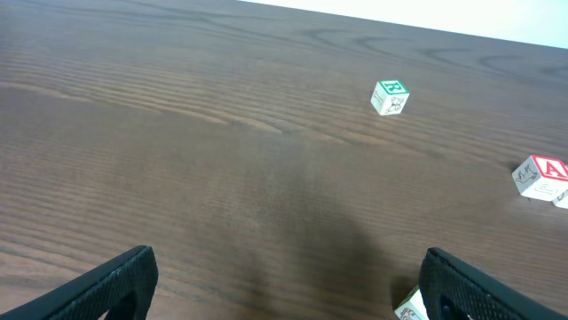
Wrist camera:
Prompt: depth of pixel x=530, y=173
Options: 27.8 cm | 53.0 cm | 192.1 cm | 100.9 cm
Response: 27.8 cm

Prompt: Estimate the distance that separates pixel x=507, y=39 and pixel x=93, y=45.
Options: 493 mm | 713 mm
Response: 713 mm

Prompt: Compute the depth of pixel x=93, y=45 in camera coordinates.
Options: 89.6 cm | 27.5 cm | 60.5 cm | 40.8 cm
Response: 40.8 cm

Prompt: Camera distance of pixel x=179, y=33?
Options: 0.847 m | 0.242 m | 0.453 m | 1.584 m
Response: 0.453 m

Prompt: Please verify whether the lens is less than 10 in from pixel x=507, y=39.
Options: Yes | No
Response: No

